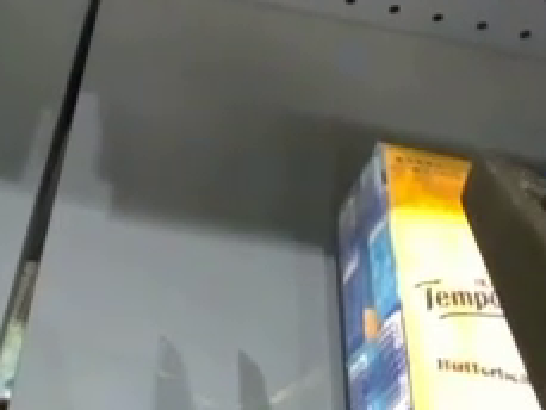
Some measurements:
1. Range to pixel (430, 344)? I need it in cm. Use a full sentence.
The camera depth at pixel (430, 344) is 26.4 centimetres.
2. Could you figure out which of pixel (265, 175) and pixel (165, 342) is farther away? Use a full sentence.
Of pixel (265, 175) and pixel (165, 342), the more remote from the camera is pixel (265, 175).
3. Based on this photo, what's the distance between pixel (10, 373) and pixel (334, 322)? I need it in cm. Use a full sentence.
The straight-line distance between pixel (10, 373) and pixel (334, 322) is 13.0 centimetres.
